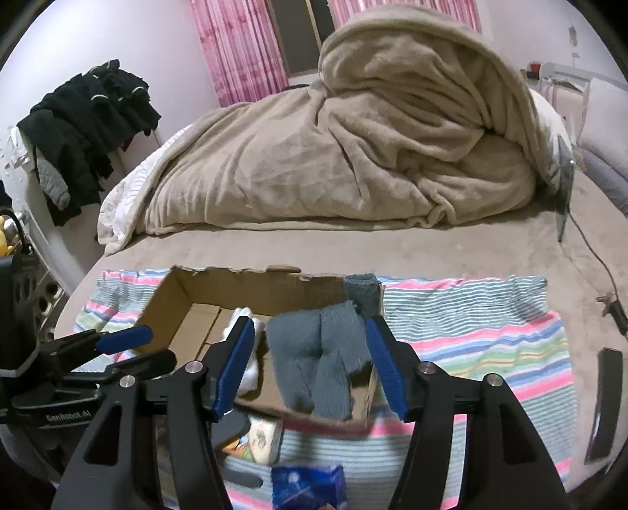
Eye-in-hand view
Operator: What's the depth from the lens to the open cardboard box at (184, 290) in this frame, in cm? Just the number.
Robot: 29.2
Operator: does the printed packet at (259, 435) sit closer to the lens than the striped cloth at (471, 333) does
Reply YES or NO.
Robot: YES
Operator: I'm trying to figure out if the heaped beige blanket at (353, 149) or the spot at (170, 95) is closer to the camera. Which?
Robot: heaped beige blanket at (353, 149)
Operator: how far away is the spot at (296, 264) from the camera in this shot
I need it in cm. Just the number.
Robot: 37.7
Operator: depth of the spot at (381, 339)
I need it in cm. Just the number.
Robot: 9.8
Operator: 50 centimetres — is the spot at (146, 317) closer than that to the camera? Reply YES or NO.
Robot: YES
